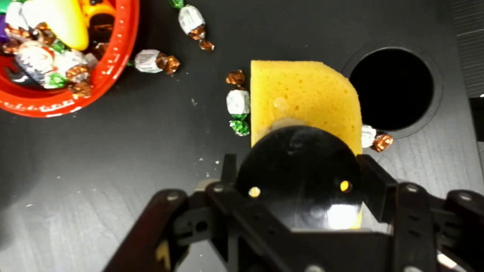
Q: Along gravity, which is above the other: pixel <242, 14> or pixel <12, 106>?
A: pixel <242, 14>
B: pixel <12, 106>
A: B
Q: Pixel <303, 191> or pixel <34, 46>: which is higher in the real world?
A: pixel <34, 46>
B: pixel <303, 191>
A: B
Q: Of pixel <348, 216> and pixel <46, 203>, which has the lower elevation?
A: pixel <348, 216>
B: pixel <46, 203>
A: B
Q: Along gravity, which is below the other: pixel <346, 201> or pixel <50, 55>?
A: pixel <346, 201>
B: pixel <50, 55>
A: B
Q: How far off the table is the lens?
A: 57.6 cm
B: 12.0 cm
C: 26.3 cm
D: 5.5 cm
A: C
